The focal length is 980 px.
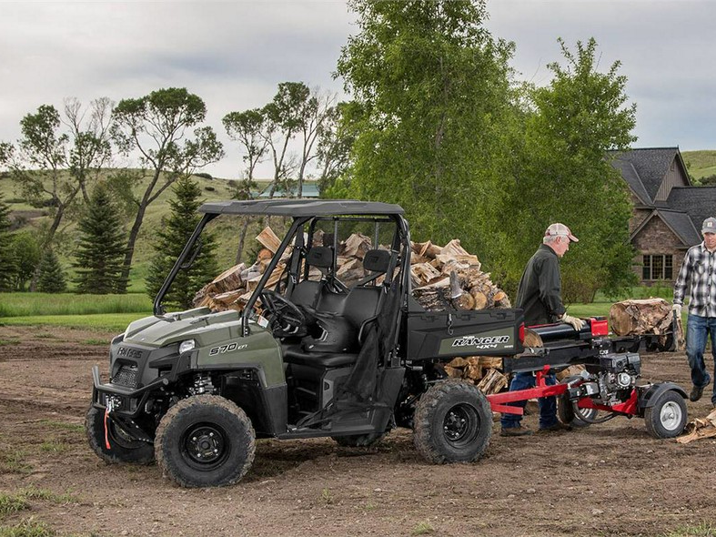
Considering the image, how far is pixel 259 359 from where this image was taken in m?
8.53

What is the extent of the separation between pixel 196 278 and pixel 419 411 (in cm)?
3156

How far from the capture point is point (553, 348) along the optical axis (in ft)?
33.9

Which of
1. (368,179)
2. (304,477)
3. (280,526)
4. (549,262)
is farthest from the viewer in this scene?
(368,179)

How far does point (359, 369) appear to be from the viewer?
29.0ft

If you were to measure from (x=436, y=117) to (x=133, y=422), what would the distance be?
19.3 meters

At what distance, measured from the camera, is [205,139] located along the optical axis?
68.0 metres

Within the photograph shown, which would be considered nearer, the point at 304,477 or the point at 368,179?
the point at 304,477

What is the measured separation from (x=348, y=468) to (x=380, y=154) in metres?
18.6

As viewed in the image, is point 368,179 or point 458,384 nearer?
point 458,384

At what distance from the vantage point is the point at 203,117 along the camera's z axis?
67.9 m

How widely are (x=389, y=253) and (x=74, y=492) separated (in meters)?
3.41

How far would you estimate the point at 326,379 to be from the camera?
8.83m

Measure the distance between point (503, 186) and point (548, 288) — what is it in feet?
62.6

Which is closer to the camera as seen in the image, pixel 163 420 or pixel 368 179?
pixel 163 420

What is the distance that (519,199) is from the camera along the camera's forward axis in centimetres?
2901

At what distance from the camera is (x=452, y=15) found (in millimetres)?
27208

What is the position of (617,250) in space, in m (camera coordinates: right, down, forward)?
(12.24, -0.84, 46.17)

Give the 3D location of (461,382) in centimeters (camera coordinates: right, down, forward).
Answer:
(99, 109, 937)

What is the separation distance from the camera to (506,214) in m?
29.2

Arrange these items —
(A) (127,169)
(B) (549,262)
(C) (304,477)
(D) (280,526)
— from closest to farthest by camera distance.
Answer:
(D) (280,526) → (C) (304,477) → (B) (549,262) → (A) (127,169)

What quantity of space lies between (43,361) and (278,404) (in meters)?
11.5

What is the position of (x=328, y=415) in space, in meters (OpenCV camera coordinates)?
(-0.26, 1.33, 8.86)
